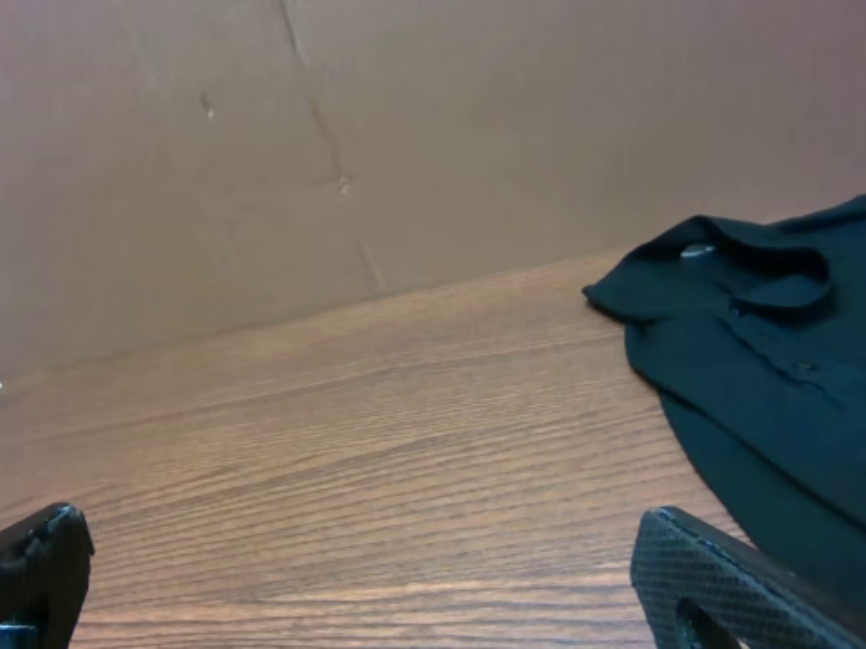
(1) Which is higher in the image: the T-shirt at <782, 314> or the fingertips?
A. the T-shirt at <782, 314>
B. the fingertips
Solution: A
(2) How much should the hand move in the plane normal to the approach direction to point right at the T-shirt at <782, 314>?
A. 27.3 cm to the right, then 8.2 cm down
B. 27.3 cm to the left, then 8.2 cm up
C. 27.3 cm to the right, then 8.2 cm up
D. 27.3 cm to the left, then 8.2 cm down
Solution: A
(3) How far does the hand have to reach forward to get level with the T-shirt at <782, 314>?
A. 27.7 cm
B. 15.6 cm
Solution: A
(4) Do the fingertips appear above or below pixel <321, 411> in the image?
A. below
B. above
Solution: A
